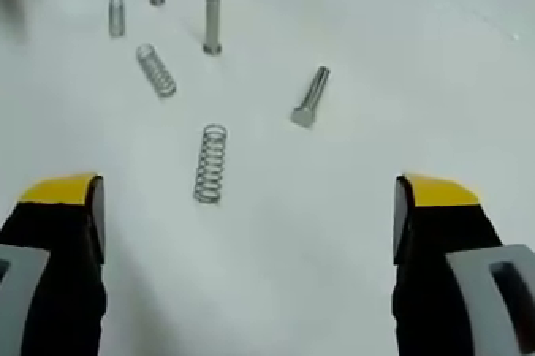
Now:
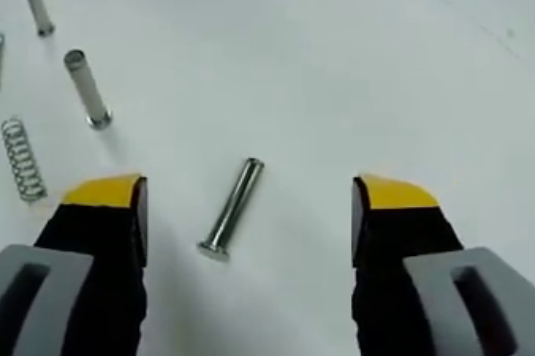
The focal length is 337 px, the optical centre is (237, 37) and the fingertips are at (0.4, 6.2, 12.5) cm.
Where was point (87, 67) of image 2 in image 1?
[218, 4]
